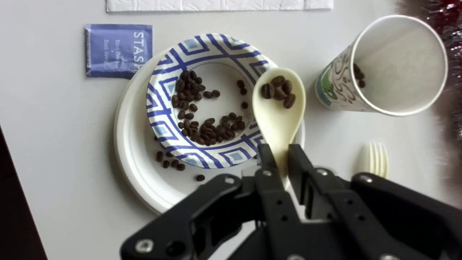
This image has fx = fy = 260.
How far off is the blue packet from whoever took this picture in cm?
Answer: 31.4 centimetres
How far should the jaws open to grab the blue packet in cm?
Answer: 7.8 centimetres
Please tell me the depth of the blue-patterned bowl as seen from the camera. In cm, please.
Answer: 30.3 centimetres
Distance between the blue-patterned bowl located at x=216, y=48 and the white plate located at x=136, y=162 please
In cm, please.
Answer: 16.2 centimetres
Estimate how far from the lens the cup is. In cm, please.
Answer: 29.5 centimetres
